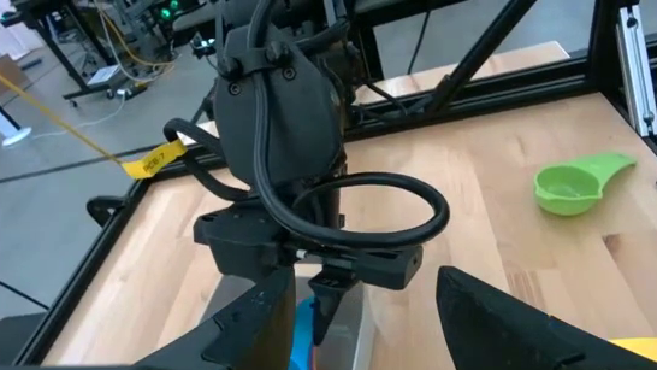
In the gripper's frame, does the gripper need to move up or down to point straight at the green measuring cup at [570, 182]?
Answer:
It's down.
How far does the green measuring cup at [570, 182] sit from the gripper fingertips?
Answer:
That's about 378 millimetres.
